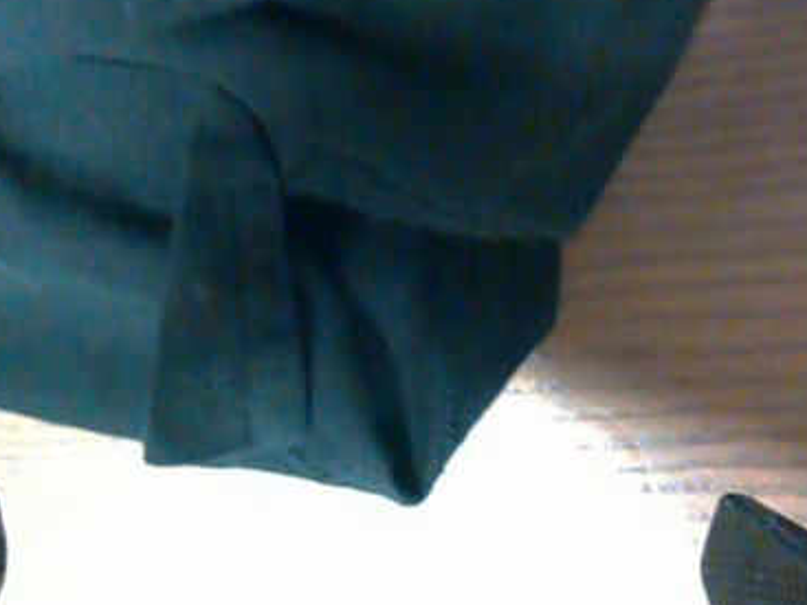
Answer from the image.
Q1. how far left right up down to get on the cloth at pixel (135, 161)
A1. 0.043 metres to the left and 0.036 metres up.

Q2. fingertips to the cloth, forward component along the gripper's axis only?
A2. Approximately 0.066 metres.

